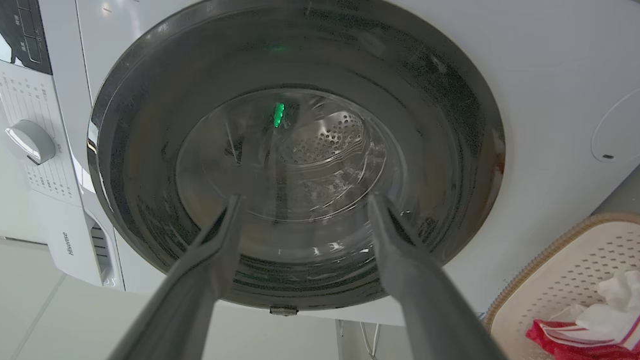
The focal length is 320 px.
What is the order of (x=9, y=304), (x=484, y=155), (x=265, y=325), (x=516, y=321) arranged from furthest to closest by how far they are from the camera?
(x=265, y=325), (x=9, y=304), (x=516, y=321), (x=484, y=155)

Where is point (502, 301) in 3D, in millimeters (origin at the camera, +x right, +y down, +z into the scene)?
(271, 181, 476)

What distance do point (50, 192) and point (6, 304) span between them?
2.918 feet

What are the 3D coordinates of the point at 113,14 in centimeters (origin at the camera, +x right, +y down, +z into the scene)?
(-20.1, -16.1, 29.4)

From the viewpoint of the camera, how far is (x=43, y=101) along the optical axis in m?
0.362

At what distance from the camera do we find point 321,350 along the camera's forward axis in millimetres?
1330

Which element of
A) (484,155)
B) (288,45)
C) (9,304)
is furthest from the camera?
(9,304)

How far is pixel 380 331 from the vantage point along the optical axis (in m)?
1.114

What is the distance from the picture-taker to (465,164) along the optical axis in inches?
14.56

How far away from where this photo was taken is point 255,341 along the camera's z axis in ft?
4.116

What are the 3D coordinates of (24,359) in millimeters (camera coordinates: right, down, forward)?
(-882, 536, 844)

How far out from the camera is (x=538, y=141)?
0.410 metres

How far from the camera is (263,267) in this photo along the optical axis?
514 millimetres

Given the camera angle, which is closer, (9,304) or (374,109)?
(374,109)

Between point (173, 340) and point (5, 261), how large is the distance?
148.6 cm

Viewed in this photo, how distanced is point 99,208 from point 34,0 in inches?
10.87

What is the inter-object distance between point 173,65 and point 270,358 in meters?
1.239

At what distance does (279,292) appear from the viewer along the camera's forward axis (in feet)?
1.697

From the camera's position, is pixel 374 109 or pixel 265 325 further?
pixel 265 325

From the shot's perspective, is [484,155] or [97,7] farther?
[484,155]

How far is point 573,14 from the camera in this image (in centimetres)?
32.4

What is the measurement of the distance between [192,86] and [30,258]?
127.2cm

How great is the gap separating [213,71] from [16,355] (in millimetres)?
1160
